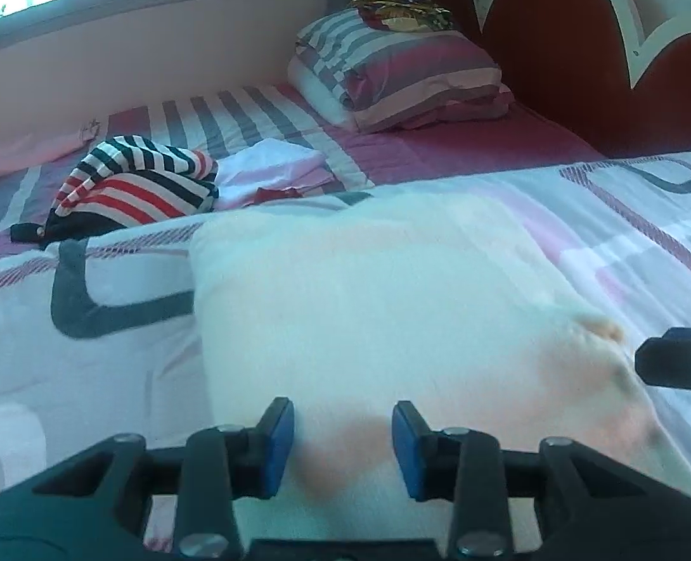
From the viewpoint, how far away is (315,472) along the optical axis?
15.2 cm

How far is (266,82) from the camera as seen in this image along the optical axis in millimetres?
1709

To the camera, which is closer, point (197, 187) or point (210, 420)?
point (210, 420)

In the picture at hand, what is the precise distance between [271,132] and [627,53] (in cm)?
101.9

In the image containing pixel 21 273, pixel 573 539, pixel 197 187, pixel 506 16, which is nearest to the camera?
pixel 573 539

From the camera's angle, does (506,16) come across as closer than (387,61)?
No

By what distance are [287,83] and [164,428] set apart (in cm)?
169.7

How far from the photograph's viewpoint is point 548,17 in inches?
47.48

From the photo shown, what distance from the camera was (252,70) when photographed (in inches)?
65.77

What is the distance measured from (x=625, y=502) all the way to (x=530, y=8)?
1.60 m

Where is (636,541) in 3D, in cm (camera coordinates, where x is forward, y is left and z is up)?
(5.3, -4.4, -3.9)

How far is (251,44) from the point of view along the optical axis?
5.294 feet

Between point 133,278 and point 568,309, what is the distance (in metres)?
0.26

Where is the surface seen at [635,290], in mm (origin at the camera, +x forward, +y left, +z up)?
(283, -201, -5)

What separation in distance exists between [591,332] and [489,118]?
1.25 metres

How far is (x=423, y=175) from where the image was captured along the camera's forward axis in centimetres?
104.5

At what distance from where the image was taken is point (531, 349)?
0.659ft

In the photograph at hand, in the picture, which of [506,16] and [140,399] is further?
[506,16]

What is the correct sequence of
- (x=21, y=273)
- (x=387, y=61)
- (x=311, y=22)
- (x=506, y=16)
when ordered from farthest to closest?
(x=311, y=22) → (x=506, y=16) → (x=387, y=61) → (x=21, y=273)

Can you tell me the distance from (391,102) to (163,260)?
3.461ft

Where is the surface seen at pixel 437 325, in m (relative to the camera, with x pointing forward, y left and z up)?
(0.214, -0.042, -0.021)

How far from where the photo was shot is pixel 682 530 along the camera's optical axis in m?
0.05

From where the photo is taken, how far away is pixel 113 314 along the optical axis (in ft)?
0.85
